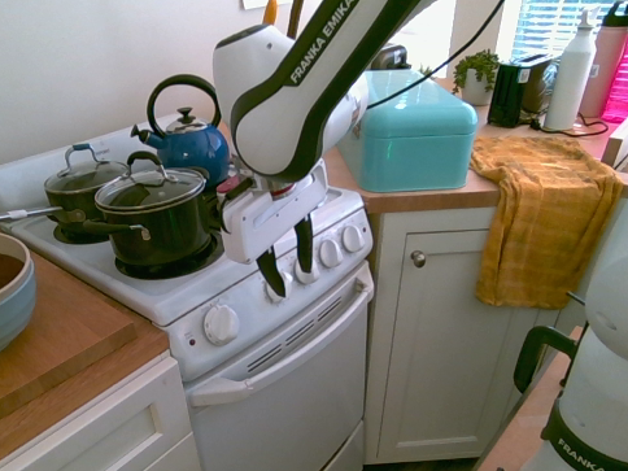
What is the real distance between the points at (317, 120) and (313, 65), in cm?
4.6
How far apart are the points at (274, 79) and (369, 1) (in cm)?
10.3
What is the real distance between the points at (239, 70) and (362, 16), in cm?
19.3
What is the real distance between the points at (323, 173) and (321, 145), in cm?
23.5
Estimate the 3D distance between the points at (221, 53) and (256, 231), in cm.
21.0
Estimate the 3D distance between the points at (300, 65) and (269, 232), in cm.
26.5
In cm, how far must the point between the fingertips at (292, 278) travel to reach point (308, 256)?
4.1
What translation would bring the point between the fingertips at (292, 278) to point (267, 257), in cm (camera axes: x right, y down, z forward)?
-4.0, -2.5, -7.8
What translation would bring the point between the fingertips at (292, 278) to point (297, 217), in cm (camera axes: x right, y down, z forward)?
0.3, -8.3, -6.2
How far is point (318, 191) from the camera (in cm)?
74.3
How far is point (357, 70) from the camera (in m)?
0.430
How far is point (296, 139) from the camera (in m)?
0.482
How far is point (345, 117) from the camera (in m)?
0.537
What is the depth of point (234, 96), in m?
0.583
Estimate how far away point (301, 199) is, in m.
0.717
